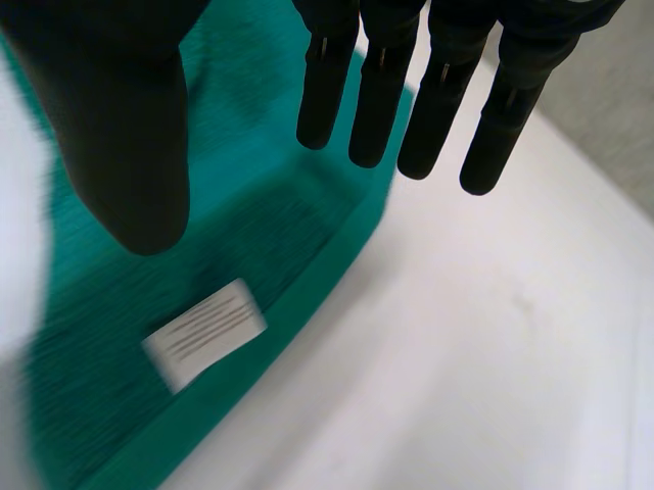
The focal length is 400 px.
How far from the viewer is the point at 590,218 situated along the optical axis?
46.4 cm

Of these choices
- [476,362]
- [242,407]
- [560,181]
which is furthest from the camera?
[560,181]

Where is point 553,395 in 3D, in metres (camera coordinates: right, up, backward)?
(0.162, -0.109, -0.281)

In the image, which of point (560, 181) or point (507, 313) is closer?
point (507, 313)

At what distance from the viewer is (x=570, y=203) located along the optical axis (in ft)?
1.506

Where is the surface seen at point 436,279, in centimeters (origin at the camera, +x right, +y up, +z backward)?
(7.8, -2.6, -27.8)

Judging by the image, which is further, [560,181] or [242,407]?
[560,181]

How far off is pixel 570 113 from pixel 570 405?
43.2cm

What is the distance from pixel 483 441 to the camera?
0.768ft

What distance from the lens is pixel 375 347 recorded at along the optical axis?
0.744 ft

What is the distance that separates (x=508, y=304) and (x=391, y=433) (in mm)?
150

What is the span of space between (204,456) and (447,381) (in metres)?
0.144

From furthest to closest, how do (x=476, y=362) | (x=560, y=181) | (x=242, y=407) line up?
(x=560, y=181)
(x=476, y=362)
(x=242, y=407)

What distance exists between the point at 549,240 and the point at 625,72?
0.929 feet

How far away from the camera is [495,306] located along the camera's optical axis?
0.968 ft

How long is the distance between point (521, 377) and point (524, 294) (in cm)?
7.4

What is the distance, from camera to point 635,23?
1.543 feet

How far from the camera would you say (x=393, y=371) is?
22.6 centimetres

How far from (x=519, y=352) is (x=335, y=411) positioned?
15.8 cm

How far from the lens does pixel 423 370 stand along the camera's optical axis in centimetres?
23.6

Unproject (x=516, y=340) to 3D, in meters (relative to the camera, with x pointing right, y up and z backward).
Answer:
(0.139, -0.071, -0.289)

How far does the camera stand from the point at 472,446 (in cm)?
22.9
